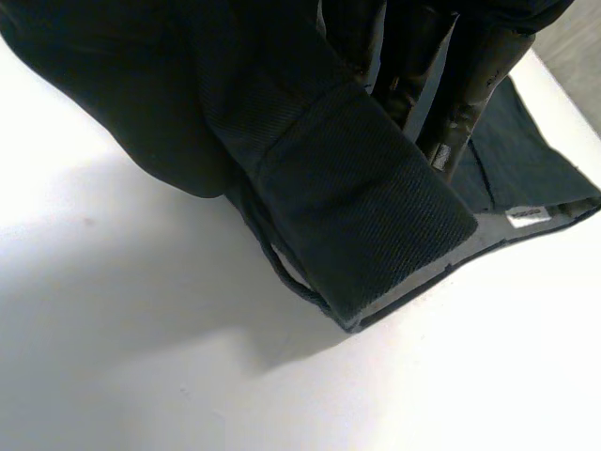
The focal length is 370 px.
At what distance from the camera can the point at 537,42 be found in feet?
2.04

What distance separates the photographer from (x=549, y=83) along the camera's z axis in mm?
590

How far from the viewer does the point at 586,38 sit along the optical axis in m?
0.57

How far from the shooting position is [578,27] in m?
0.58
